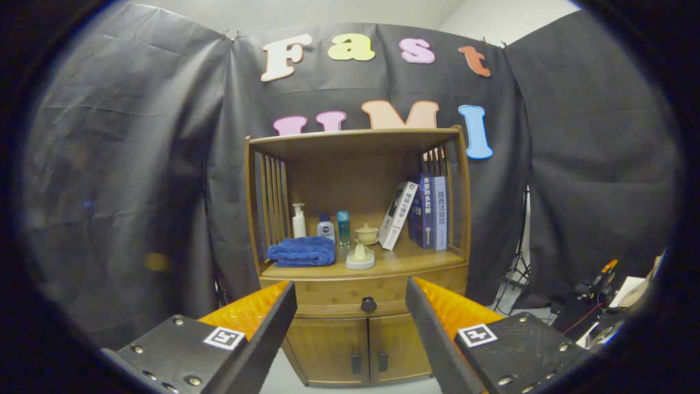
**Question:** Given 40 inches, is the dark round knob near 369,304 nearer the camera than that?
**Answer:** yep

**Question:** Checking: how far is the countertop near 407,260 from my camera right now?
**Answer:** 23.1 inches

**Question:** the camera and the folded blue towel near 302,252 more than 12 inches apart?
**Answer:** yep

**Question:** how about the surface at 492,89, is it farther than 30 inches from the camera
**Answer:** yep

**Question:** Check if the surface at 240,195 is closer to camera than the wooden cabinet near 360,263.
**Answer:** nope

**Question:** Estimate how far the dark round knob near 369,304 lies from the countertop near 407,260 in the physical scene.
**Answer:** 7.1 inches

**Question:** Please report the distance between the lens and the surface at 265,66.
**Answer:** 34.8 inches

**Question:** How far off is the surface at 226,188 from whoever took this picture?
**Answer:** 33.3 inches

